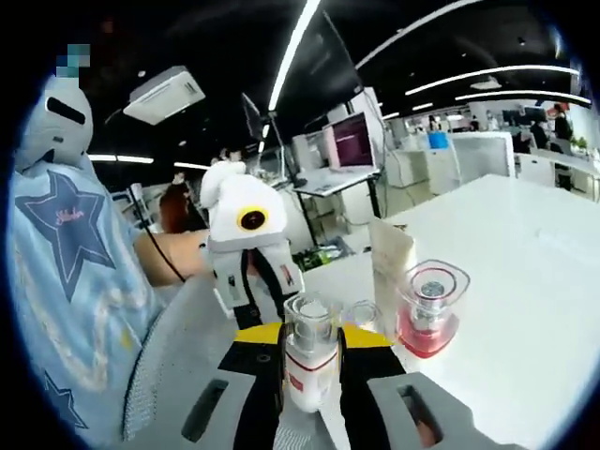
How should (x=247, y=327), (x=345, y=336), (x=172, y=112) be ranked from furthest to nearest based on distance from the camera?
(x=172, y=112) → (x=247, y=327) → (x=345, y=336)

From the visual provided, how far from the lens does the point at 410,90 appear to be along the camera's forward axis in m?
3.31

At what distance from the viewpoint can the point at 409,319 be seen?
0.11m

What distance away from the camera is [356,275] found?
1.291ft

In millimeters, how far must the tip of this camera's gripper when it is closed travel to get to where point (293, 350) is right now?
38

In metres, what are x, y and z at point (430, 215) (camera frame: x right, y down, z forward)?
(0.364, -0.060, 0.533)

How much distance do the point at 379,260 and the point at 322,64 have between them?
0.77 meters

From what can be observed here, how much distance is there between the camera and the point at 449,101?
10.566ft

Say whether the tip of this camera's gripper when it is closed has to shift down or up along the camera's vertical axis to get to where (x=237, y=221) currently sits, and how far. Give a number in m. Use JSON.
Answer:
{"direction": "up", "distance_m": 0.066}

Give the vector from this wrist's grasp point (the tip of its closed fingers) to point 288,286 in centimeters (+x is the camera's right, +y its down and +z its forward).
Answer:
(-3.5, -0.5, 6.1)

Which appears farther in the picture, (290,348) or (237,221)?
(237,221)

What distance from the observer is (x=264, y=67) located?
193.5 cm

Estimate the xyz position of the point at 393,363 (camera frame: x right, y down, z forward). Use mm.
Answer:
(32, 52, 62)

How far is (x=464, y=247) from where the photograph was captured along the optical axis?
0.34m

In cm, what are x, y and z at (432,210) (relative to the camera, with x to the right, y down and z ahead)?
(39.2, -7.9, 56.0)

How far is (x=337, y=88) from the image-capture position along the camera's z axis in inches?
22.28

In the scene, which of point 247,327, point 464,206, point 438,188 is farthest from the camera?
point 438,188

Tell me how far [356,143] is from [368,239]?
43.8 centimetres

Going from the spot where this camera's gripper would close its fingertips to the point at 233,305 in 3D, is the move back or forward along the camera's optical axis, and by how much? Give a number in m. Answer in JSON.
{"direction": "forward", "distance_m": 0.033}

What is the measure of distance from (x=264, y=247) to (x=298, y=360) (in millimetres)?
132

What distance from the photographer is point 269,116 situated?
4.648 ft

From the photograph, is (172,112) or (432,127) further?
(432,127)

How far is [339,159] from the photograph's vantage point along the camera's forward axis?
2.903 ft

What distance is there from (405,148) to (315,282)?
3.34 metres

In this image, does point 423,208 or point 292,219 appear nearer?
point 423,208

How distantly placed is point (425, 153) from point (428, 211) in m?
2.64

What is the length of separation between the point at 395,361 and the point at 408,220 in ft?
1.81
